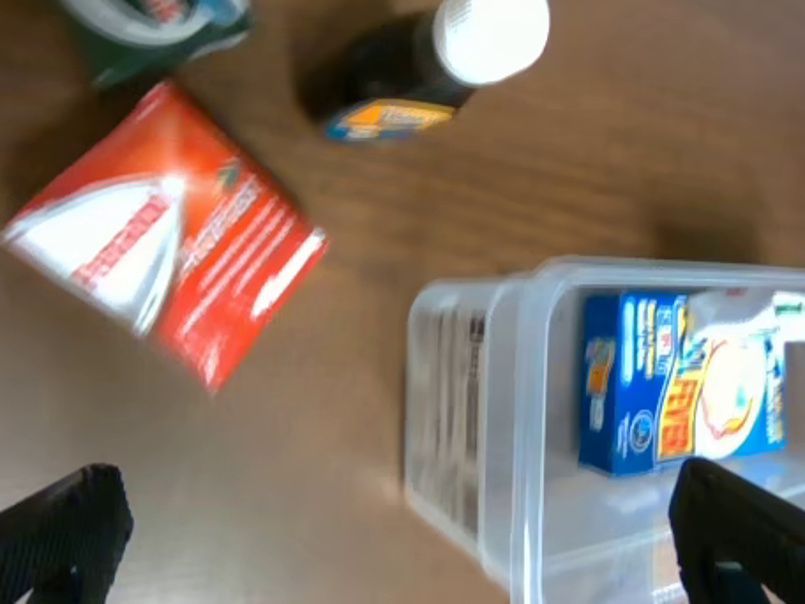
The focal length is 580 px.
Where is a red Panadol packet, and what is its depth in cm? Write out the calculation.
Pixel: (163, 230)
Opposite edges: (81, 159), (276, 310)
Span in pixels = √((276 - 81)² + (310 - 159)²) = 247 px
Real span ≈ 8.2 cm
Distance = focal length · real span / span in pixels = 580 · 8.2 / 247 = 19.3 cm
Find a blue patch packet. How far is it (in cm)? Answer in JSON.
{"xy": [682, 401], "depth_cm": 33.4}
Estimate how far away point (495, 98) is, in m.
0.30
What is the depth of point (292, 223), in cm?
21.4
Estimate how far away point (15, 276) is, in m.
0.20
